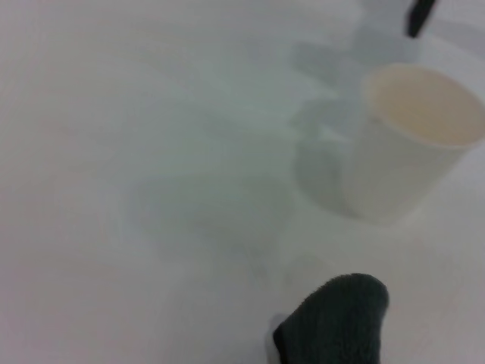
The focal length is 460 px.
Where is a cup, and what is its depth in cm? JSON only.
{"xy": [406, 143], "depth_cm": 22.6}
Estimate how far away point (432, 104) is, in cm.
26.0
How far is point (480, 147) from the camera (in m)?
0.363
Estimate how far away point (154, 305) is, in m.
0.234
